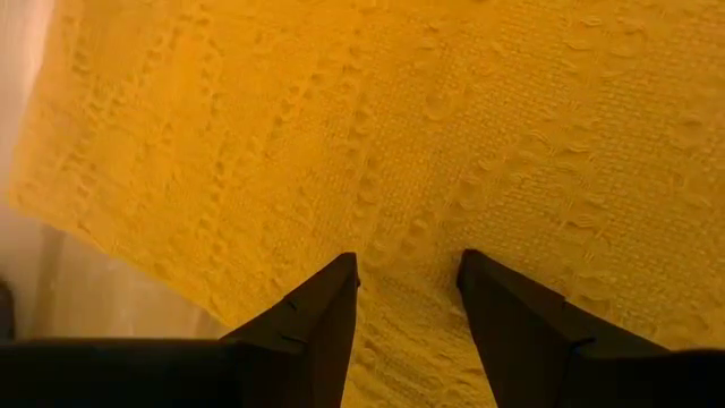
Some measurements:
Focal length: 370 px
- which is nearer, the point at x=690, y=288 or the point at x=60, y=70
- The point at x=690, y=288.
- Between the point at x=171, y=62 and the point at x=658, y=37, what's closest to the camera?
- The point at x=658, y=37.
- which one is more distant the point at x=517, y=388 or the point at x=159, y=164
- The point at x=159, y=164.
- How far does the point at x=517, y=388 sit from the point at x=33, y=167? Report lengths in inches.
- 8.3 in.
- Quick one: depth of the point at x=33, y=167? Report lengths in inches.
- 6.5 in.
